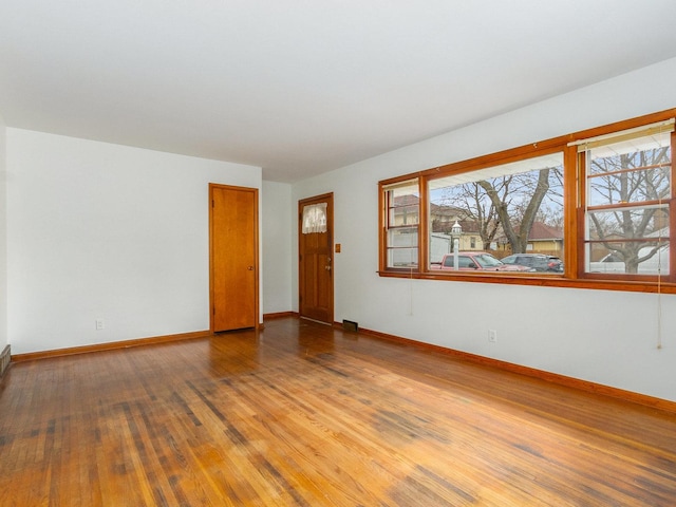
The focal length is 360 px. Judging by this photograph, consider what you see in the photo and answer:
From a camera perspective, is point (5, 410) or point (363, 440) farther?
point (5, 410)

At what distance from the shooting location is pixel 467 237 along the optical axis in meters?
4.08

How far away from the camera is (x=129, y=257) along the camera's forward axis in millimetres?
4590

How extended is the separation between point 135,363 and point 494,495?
366 centimetres

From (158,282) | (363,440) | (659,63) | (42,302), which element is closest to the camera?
(363,440)

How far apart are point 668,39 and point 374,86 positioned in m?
1.98

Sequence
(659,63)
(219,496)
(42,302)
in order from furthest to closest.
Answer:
1. (42,302)
2. (659,63)
3. (219,496)

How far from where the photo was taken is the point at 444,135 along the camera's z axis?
13.9ft

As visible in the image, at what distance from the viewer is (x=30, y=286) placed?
4.02 metres

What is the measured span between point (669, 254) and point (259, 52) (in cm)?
330

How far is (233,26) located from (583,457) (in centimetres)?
328

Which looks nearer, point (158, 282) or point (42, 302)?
point (42, 302)

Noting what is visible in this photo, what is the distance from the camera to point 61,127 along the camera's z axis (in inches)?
153

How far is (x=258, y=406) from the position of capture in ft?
9.01

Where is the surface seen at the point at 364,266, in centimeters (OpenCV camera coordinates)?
(40, 20, 532)

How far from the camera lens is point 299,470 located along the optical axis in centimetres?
194

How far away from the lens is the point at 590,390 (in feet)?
9.76

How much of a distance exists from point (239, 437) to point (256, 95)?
2.71 m

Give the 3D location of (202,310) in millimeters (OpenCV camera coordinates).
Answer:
(-1977, 823, 5176)

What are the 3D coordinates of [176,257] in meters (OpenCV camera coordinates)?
(-2.25, 0.05, 4.95)

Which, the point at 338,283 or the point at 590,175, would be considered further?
the point at 338,283

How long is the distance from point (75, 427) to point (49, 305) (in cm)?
235

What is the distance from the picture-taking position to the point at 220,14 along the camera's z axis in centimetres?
207
